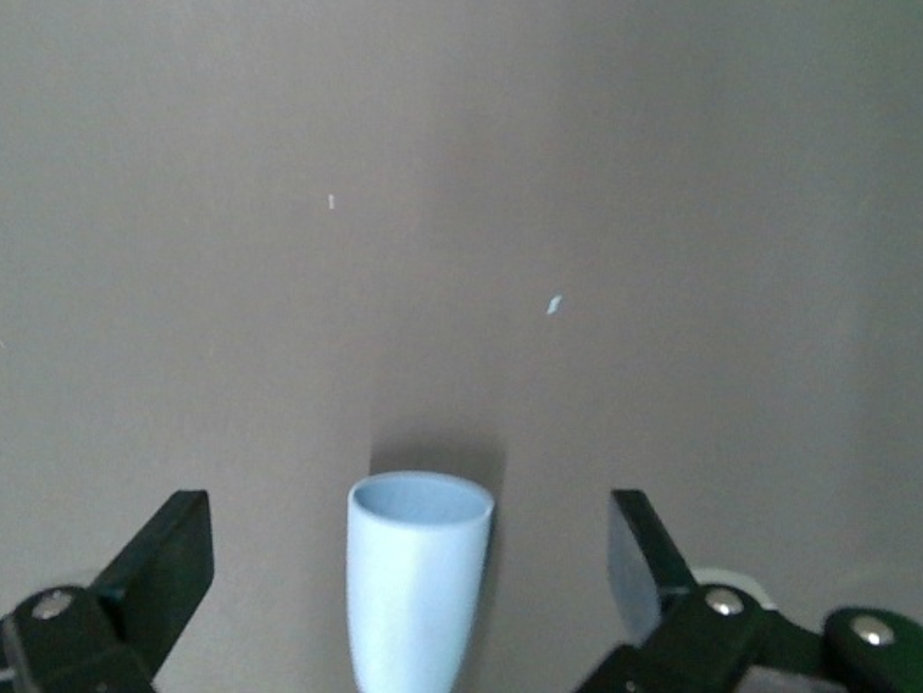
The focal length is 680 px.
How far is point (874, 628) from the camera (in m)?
0.094
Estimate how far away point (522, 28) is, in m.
0.434
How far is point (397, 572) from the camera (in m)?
0.354
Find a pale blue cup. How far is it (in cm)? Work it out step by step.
Position in the image: (399, 648)
Opposite edges: (348, 581), (479, 581)
Size in pixels = 479 - 348 = 131 px
Real size ~ 7.3 cm
Distance = focal length * real size / size in pixels = 680 * 7.3 / 131 = 37.9 cm
